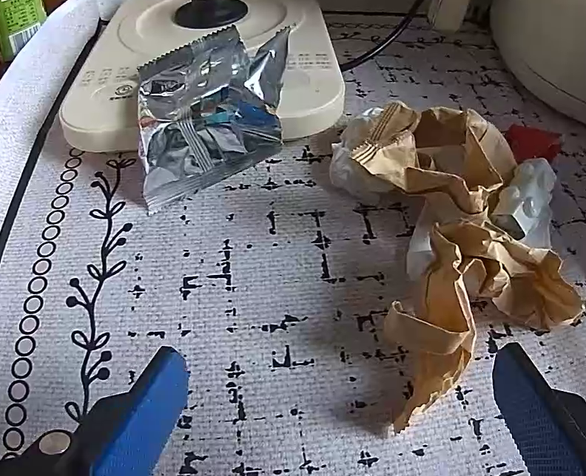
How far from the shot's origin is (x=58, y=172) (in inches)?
9.59

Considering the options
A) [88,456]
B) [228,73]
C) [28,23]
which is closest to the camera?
[88,456]

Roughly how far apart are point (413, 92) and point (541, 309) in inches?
7.35

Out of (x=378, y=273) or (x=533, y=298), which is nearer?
(x=533, y=298)

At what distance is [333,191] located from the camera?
236mm

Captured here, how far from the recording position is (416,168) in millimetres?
179

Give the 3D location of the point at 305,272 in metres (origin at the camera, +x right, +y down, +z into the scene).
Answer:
(0.006, 0.015, 0.203)

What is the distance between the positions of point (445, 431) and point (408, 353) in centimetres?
3.6

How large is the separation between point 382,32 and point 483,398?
316 mm

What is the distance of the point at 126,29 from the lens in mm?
303

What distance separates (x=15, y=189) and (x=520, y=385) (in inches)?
10.49

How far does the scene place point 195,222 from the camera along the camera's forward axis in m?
0.221

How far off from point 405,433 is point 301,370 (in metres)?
0.047

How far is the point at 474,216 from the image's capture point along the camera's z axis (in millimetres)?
177

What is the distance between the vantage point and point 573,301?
0.511 feet

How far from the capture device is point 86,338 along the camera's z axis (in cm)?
17.9

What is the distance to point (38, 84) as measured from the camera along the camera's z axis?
0.279 meters

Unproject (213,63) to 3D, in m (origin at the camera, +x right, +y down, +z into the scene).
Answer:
(-0.044, -0.093, 0.229)

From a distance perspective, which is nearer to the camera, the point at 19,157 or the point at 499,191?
the point at 499,191

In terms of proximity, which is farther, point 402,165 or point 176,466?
point 402,165

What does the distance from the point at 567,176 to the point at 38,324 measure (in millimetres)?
305

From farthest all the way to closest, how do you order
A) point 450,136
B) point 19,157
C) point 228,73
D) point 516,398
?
point 19,157, point 228,73, point 450,136, point 516,398

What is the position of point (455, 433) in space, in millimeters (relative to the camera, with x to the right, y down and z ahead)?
(61, 75, 155)
